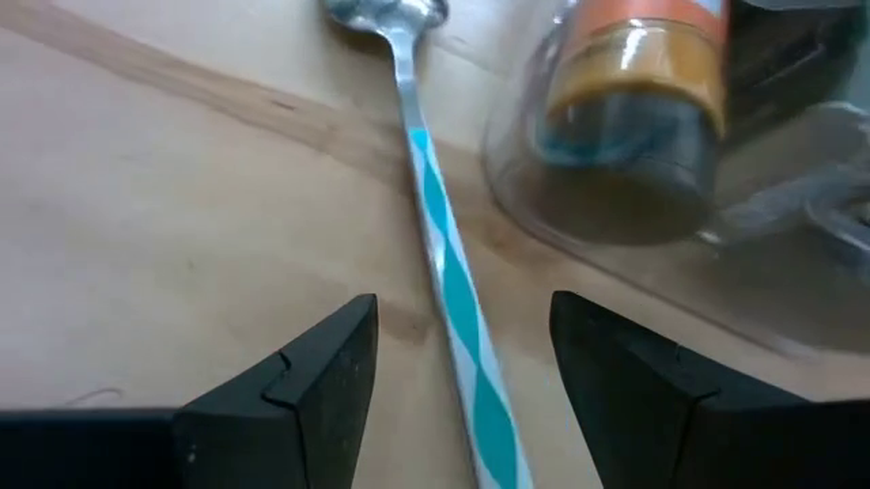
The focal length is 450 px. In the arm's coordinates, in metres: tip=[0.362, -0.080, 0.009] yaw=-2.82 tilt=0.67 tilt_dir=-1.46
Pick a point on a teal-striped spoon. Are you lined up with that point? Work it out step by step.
Teal-striped spoon: pixel (442, 256)
Spot straight below the gripper: (463, 322)
Error right in the image: about -0.006 m
Error up in the image: about 0.019 m
Image right, in the arm's axes = (cos(yaw), sin(yaw)) = (cos(-2.82), sin(-2.82)) = (-0.949, -0.316)
Image up, in the arm's axes = (-sin(yaw), cos(yaw)) = (0.316, -0.949)
Move = error right * image right + error up * image up = -0.006 * (-0.949, -0.316) + 0.019 * (0.316, -0.949) = (0.012, -0.016) m
New position = tip + move = (0.362, -0.080) + (0.012, -0.016) = (0.374, -0.096) m
Length of the move = sqrt(0.012^2 + (-0.016)^2) = 0.02000 m
Lined up (within 0.02 m)? 0.02000 >= 0.02, so no
